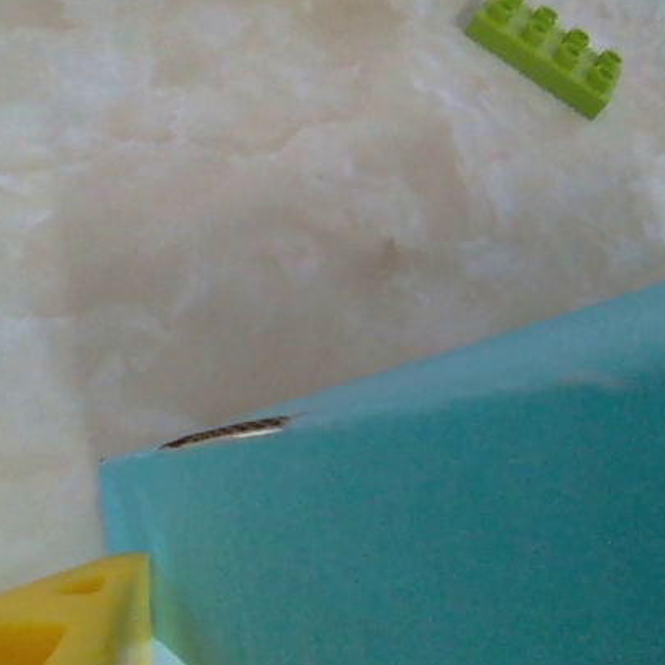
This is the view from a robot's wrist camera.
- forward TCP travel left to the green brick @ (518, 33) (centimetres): 21.8
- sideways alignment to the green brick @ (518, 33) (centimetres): 9.6 to the right
